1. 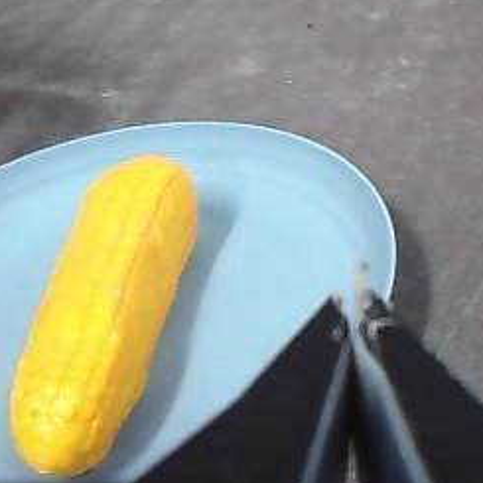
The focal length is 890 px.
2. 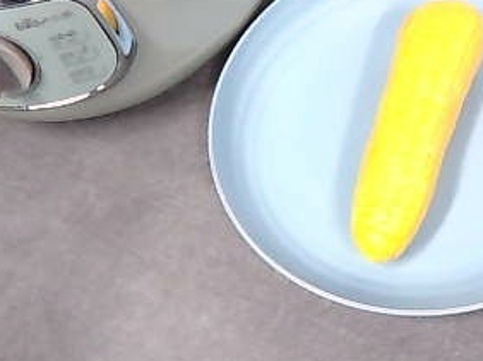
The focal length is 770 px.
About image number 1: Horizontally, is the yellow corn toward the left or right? left
